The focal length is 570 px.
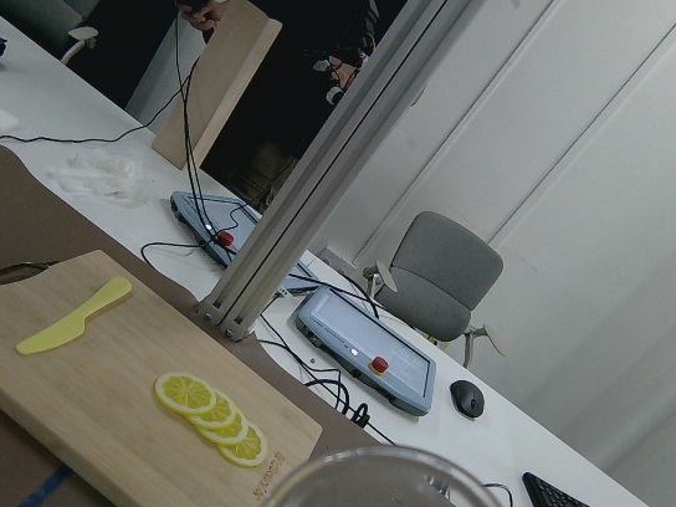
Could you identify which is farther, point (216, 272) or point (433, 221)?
point (433, 221)

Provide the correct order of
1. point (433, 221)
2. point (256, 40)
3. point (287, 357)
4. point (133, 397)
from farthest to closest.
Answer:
1. point (433, 221)
2. point (256, 40)
3. point (287, 357)
4. point (133, 397)

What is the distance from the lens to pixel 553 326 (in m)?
2.58

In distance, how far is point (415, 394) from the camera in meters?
1.04

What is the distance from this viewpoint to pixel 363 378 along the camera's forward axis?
1.02 metres

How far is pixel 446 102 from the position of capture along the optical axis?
2.42m

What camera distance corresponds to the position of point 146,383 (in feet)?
1.73

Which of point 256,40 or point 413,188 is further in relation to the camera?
point 413,188

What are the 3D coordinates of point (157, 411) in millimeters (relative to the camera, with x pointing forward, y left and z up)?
(506, 161, -142)

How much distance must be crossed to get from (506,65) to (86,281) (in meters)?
2.12

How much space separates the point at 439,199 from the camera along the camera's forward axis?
252.9 centimetres

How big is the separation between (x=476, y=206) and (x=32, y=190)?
2058 mm

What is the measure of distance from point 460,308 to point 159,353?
5.925 ft

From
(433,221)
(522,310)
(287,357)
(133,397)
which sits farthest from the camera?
(522,310)

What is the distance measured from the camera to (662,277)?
7.993ft

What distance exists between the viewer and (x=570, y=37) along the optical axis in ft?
7.45

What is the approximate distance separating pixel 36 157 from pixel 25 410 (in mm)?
690

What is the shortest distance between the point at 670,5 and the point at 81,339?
243.9 cm

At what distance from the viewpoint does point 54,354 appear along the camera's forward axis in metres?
0.49

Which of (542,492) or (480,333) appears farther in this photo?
(480,333)

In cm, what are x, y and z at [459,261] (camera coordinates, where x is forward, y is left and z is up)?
(220.7, -46.2, -3.1)

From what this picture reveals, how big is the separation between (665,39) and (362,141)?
2.13 meters

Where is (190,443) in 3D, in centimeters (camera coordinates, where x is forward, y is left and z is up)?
(50.1, 13.0, -16.7)
